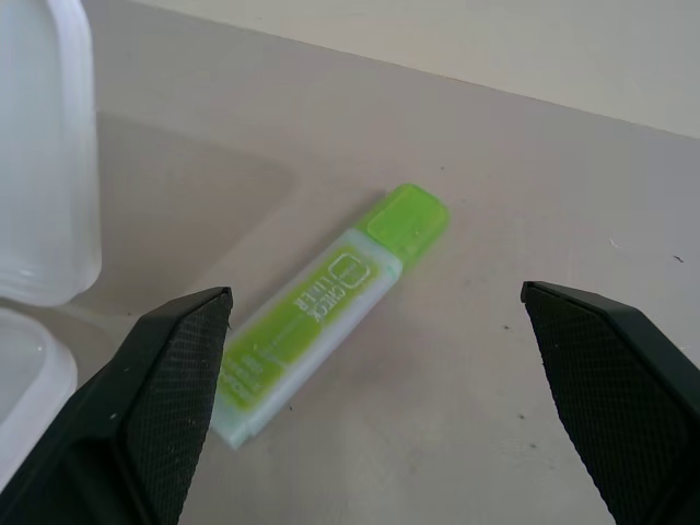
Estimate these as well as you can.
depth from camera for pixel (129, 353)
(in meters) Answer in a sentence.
The camera is separated from pixel (129, 353) by 0.067 m.
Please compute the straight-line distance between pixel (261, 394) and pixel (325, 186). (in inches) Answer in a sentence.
The Euclidean distance from pixel (261, 394) to pixel (325, 186) measures 4.9 in.
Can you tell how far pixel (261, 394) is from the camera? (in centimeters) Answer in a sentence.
Looking through the camera, pixel (261, 394) is about 13.7 cm away.
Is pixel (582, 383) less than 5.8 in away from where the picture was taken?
Yep.
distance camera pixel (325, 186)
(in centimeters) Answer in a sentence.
Measured from the camera, pixel (325, 186) is 22.8 cm away.
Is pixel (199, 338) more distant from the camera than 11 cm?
Nope.
